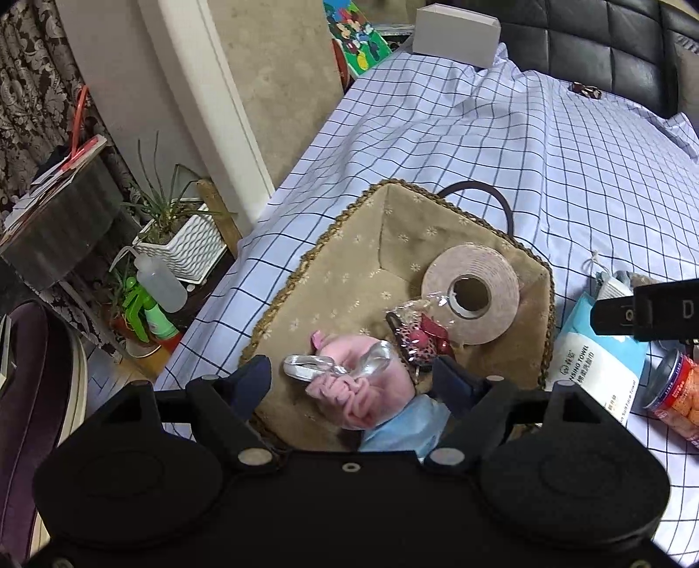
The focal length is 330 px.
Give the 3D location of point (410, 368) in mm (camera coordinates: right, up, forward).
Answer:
(45, -64, 243)

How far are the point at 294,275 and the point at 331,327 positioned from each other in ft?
0.266

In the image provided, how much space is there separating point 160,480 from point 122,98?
66.0cm

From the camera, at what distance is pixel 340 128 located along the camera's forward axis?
0.596 meters

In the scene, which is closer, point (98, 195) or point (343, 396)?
point (343, 396)

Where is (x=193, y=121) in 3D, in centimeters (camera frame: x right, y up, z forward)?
(-22.6, 23.3, 38.4)

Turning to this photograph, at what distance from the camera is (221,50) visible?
34.1cm

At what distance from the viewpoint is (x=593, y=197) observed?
0.373 metres

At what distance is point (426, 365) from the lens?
0.240m

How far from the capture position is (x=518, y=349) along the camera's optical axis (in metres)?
0.235

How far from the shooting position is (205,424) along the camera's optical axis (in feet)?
0.232

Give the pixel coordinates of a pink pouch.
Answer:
(367, 393)

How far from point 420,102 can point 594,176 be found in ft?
1.211

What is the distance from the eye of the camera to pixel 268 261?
0.332 metres

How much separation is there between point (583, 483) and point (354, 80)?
2.632 feet

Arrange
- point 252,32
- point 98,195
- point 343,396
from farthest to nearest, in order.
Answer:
1. point 98,195
2. point 252,32
3. point 343,396

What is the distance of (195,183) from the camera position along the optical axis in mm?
511

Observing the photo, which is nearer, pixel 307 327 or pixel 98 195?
pixel 307 327

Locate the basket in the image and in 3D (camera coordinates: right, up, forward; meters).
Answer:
(349, 261), at (-0.002, 0.019, 0.266)
